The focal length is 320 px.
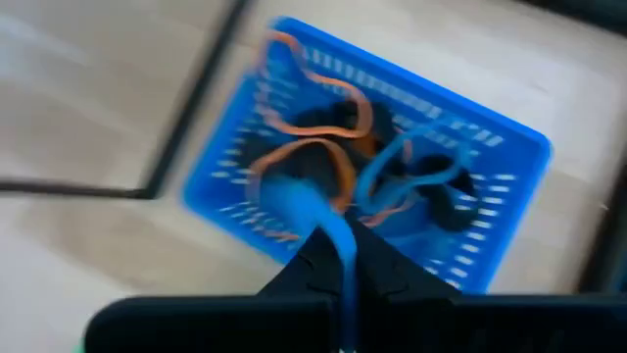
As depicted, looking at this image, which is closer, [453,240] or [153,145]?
[453,240]

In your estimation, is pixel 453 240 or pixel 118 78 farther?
pixel 118 78

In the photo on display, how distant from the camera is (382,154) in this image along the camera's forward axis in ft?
0.56

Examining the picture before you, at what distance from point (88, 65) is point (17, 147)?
0.08 m

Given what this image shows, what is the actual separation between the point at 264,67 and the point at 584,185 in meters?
0.21

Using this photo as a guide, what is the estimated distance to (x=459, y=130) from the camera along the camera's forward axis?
0.18 metres

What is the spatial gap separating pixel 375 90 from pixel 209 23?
138 mm

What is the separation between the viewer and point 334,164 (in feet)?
0.59

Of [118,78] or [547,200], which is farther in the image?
[118,78]

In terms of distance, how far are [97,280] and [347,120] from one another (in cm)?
20.2

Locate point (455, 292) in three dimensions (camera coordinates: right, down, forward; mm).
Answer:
(27, 22, 60)

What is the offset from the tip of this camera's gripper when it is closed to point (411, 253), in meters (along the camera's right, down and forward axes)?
(0.051, 0.030, 0.088)

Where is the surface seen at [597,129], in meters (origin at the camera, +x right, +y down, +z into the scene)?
(0.186, -0.030, 0.206)

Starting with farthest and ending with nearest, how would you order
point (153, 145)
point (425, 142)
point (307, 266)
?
point (153, 145), point (425, 142), point (307, 266)

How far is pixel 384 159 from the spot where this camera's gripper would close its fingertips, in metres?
0.07

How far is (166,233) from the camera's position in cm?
21.8

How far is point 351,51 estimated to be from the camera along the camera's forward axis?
0.16 m

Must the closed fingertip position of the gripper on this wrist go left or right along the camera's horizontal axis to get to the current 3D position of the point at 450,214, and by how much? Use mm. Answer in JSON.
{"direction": "right", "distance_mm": 62}

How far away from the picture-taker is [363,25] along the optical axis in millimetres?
224

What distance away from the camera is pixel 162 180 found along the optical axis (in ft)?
0.73

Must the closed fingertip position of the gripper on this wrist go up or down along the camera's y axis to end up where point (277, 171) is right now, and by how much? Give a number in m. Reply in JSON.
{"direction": "up", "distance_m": 0.021}

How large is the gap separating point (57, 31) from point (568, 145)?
14.75 inches

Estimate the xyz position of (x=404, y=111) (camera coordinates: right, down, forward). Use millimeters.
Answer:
(54, -38, 187)

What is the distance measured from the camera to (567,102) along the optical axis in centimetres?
20.9

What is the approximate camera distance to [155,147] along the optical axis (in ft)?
0.74

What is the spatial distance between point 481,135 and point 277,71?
118 mm

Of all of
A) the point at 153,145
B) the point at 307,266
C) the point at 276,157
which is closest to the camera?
the point at 307,266
